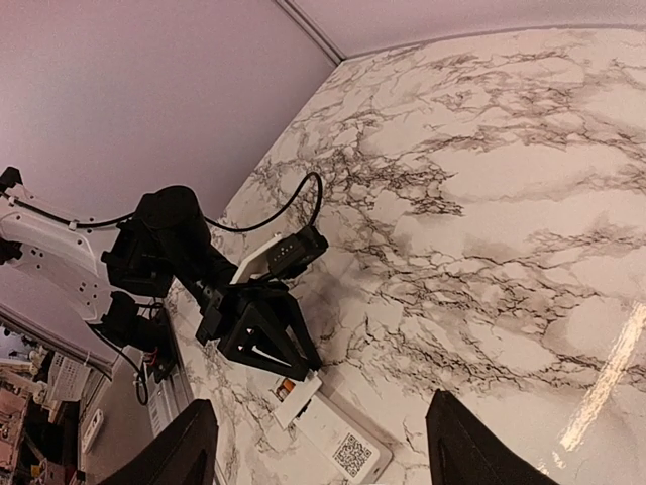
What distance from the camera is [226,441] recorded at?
35.9 centimetres

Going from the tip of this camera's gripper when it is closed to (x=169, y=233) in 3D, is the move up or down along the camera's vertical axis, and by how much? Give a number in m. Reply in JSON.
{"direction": "up", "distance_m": 0.057}

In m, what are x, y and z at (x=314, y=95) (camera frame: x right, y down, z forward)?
(-0.002, -0.339, 0.770)

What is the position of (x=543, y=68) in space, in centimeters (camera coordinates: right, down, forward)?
(27.4, -20.6, 32.0)

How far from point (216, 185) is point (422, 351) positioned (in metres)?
0.655

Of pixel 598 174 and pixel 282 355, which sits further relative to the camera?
pixel 282 355

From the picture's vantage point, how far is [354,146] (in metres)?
0.515

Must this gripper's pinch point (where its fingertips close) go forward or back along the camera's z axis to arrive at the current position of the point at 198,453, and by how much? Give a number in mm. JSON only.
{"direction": "back", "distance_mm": 18}

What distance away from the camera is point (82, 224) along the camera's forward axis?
1.128 ft

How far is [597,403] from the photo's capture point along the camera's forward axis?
0.495 ft

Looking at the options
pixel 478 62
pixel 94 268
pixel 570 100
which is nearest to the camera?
pixel 570 100

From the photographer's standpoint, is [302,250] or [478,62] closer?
[302,250]

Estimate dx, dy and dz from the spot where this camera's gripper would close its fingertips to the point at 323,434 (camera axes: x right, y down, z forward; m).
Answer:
(0.005, 0.110, 0.165)

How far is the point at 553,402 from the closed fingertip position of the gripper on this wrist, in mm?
180

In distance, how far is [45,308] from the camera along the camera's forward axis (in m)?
0.667

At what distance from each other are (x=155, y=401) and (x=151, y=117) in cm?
58.1

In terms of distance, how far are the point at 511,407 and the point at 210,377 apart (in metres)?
0.392

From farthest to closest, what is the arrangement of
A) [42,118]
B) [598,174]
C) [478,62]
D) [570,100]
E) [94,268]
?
[42,118]
[478,62]
[94,268]
[570,100]
[598,174]

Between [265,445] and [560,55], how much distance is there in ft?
1.840

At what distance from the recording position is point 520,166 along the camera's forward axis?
288 millimetres

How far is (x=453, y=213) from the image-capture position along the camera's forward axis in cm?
31.9

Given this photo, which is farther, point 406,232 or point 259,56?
point 259,56

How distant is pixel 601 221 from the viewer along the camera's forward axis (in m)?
0.206

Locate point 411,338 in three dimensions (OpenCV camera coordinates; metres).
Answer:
(0.082, 0.084, 0.280)

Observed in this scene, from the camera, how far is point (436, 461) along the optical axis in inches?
3.25

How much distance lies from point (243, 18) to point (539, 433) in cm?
91.1

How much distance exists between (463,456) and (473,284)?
0.221 metres
